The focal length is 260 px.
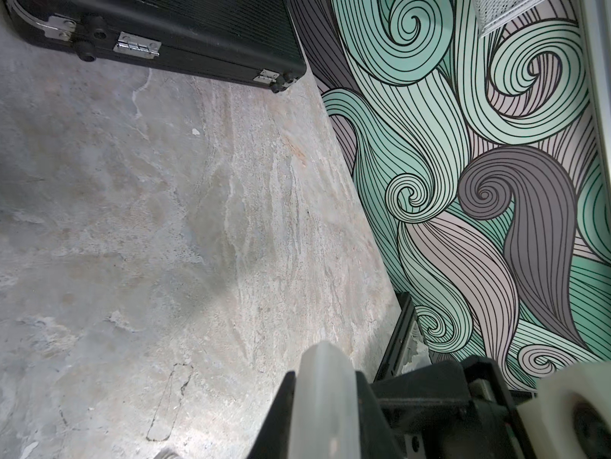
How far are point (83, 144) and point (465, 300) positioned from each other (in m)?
0.72

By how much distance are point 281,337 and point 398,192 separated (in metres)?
0.41

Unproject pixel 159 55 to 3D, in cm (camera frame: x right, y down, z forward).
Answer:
(-13.7, -15.4, 25.6)

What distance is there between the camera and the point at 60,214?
8.18 inches

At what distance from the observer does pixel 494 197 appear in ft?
1.60

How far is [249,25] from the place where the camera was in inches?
12.36

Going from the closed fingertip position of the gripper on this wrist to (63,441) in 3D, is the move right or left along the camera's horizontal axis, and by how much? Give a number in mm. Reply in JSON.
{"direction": "left", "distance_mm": 170}

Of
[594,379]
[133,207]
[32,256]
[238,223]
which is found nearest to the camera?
[594,379]

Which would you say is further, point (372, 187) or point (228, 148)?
point (372, 187)

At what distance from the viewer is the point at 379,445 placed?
0.195 feet

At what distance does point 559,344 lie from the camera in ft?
1.70

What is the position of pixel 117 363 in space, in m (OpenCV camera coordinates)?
(-0.148, 0.099, 0.212)

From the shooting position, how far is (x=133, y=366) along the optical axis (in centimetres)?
21.9

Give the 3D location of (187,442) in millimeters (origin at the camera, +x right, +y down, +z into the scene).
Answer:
(-104, 178, 233)

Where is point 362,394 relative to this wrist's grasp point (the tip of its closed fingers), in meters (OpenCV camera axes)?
(0.011, -0.004, -0.017)

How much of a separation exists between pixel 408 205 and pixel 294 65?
1.220 feet

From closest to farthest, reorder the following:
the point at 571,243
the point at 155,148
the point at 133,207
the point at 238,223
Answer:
the point at 133,207 < the point at 155,148 < the point at 238,223 < the point at 571,243

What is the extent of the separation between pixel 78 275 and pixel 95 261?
14 millimetres

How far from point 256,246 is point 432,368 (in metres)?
0.25

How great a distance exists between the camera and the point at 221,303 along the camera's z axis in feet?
0.94

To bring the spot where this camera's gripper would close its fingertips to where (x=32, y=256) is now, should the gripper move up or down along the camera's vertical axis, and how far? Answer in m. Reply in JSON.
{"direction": "up", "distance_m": 0.035}

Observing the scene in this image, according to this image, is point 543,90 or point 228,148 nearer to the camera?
point 228,148

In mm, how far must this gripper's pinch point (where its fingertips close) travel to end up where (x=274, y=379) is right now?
251

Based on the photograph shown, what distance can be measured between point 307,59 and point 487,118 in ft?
1.25

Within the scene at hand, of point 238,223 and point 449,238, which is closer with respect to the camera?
point 238,223

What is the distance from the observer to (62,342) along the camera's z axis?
0.19 m

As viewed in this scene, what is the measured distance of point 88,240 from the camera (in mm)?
216
